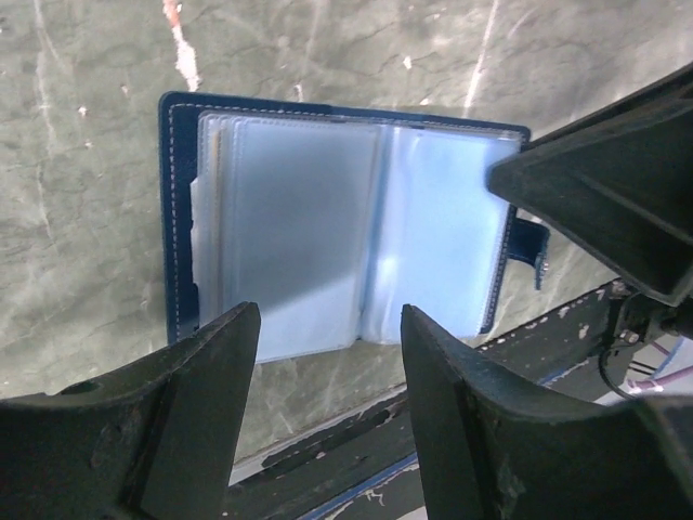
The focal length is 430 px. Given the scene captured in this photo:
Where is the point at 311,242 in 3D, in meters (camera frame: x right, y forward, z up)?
(-0.013, 0.160, 0.008)

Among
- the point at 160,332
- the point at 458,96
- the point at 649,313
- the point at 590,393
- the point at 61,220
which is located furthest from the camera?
the point at 590,393

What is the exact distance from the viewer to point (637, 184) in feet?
0.431

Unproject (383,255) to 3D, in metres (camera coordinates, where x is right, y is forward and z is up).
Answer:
(0.016, 0.180, 0.003)

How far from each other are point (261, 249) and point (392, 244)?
0.057 meters

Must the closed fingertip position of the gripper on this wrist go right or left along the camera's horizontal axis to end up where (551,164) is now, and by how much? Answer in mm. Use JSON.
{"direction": "right", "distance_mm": 72}

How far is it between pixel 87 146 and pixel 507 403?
13.2 cm

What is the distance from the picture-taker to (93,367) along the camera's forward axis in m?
0.151

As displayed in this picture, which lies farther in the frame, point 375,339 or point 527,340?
point 527,340

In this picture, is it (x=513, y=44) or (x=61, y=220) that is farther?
(x=513, y=44)

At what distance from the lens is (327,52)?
0.150 metres

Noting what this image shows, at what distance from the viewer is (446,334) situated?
0.369 feet

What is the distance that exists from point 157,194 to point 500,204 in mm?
142

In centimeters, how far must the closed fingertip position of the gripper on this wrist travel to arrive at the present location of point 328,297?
2.7

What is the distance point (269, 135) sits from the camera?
13.8 cm

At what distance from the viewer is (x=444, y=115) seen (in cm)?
18.4

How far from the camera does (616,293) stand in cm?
31.5

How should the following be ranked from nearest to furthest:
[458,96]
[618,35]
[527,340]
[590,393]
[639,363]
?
[458,96]
[618,35]
[527,340]
[590,393]
[639,363]

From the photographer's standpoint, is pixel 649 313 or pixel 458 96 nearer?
pixel 458 96

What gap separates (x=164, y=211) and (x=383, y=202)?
0.270 feet

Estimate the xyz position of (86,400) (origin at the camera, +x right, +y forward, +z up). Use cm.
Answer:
(-4.1, 6.5, -2.1)

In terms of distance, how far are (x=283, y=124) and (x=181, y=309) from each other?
7.6 cm

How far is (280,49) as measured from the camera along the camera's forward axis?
14.2 cm

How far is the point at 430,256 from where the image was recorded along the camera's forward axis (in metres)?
0.188

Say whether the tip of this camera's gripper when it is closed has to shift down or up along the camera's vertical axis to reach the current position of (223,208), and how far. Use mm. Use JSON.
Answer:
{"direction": "up", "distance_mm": 37}

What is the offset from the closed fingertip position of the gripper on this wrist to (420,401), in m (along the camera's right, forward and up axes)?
(0.022, -0.021, -0.023)

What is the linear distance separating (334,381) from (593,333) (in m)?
0.227
